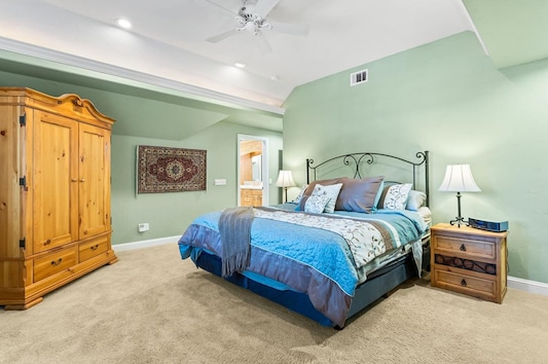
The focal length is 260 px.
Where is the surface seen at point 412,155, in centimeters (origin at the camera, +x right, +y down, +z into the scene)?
(189, -36, 347)

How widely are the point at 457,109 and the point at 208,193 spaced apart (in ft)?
14.7

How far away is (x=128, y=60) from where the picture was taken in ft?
11.5

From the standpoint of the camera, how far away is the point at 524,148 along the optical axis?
2.59 metres

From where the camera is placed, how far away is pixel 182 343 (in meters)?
1.88

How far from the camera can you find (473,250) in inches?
95.4

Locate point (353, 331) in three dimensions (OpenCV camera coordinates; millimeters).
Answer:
(595, 1110, 1954)

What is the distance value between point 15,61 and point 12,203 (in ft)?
4.86

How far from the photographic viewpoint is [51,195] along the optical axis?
2.83 m

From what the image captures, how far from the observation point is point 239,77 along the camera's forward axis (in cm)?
446

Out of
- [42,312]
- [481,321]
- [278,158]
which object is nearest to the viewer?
[481,321]

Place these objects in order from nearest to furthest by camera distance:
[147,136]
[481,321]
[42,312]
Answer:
[481,321]
[42,312]
[147,136]

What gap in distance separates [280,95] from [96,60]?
2.95 m

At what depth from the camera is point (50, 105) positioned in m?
2.77

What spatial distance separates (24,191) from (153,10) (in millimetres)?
2149

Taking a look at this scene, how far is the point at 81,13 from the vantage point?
113 inches

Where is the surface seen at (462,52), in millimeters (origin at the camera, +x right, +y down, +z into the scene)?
(2245, -1538, 2989)

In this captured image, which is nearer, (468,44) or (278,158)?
(468,44)

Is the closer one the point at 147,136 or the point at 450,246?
the point at 450,246

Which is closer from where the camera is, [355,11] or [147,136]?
[355,11]

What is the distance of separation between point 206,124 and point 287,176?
176 cm

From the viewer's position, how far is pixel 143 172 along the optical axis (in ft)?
15.2

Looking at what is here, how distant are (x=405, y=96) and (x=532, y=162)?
1600 mm
